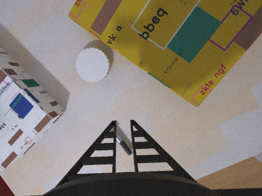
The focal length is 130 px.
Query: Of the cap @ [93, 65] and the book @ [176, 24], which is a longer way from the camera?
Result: The cap
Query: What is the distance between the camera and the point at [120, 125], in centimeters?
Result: 19.6 cm
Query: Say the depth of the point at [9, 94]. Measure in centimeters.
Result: 15.9 cm
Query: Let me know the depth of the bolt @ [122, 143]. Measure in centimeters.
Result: 19.1 cm
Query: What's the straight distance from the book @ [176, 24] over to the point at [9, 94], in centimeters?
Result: 21.7 cm
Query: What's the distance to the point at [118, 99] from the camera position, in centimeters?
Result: 18.9 cm
